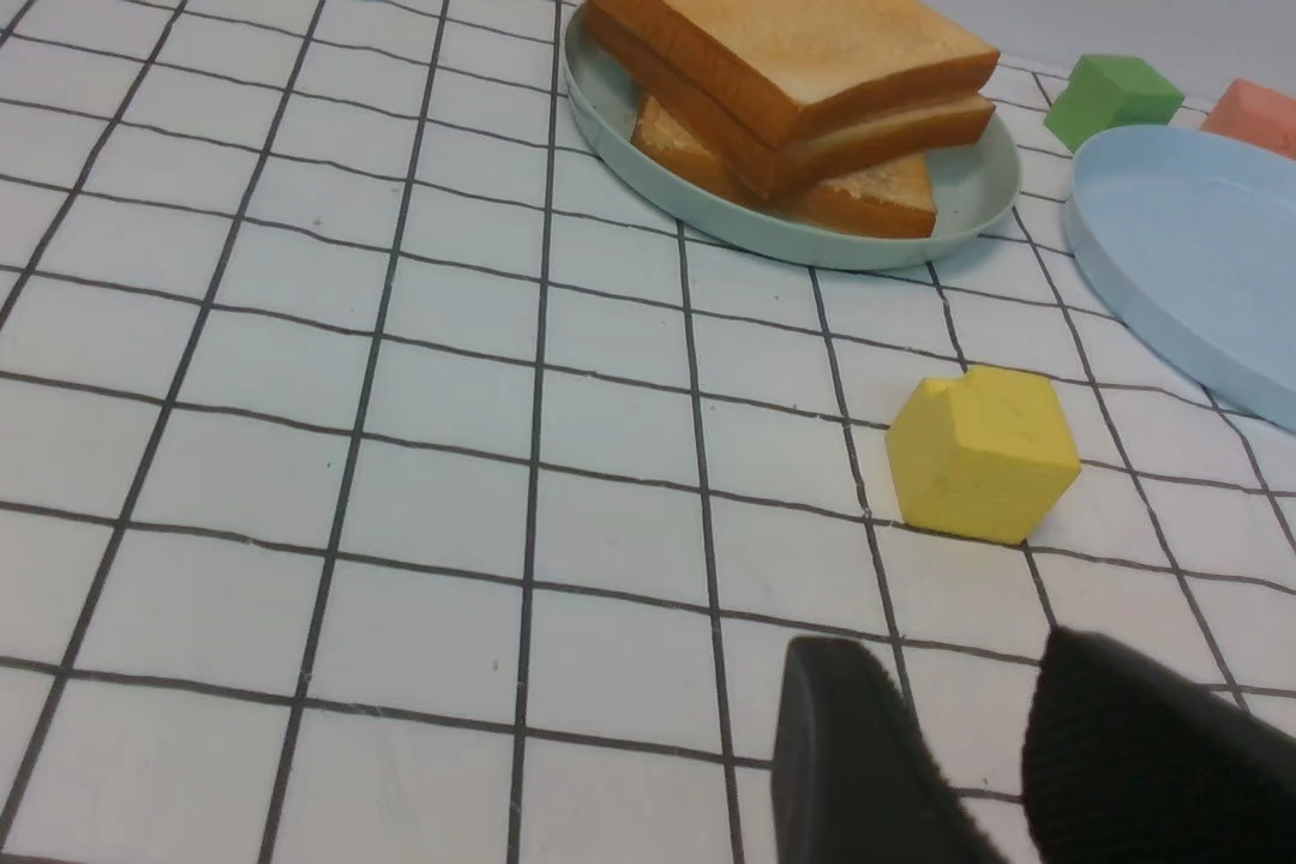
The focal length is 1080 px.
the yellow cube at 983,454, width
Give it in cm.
approx. 5.4 centimetres
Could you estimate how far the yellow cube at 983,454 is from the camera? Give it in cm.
approx. 28.1 centimetres
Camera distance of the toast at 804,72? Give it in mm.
approx. 359 millimetres
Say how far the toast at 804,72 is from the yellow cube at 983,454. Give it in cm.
approx. 15.0 centimetres
